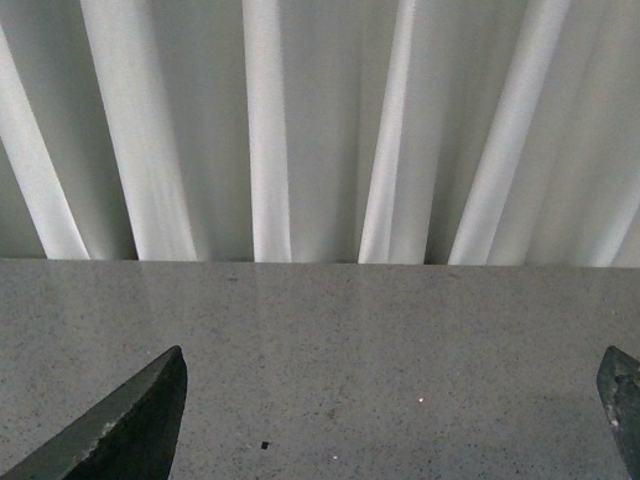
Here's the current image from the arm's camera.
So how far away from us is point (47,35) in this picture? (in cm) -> 51.7 cm
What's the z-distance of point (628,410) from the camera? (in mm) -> 85 mm
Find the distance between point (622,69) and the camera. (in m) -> 0.510 m
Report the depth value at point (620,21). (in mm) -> 485 mm
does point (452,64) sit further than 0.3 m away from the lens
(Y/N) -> Y
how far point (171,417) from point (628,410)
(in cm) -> 8.3 cm
